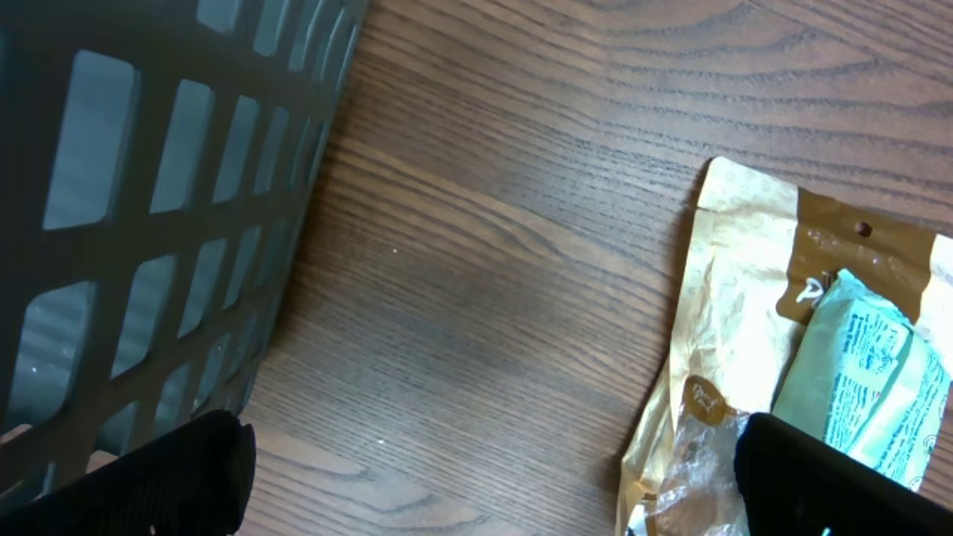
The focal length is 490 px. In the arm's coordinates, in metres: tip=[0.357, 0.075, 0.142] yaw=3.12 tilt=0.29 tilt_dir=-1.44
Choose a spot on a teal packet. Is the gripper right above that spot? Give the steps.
Teal packet: pixel (865, 387)
Going straight down, the gripper lands at: (490, 287)
Offset right in the image ≈ 0.153 m
Offset up in the image ≈ -0.028 m
Image right, in the arm's axes = (cos(yaw), sin(yaw)) = (cos(3.12), sin(3.12)) = (-1.000, 0.022)
Image up, in the arm's axes = (-sin(yaw), cos(yaw)) = (-0.022, -1.000)
Move = offset right × image right + offset up × image up = 0.153 × (-1.000, 0.022) + (-0.028) × (-0.022, -1.000) = (-0.152, 0.031) m
Target = tip + move = (0.357, 0.075) + (-0.152, 0.031) = (0.205, 0.106) m
Length of the move = √((-0.152)² + 0.031²) = 0.155 m
Lined up (within 0.02 m)? 0.155 ≥ 0.02, so no
